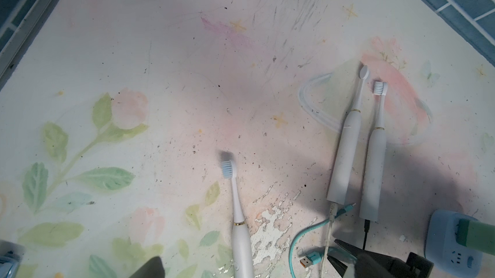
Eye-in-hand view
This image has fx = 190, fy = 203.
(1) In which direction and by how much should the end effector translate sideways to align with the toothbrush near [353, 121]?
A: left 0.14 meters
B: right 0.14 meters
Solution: B
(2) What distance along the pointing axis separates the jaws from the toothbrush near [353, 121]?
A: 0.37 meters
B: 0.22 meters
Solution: B
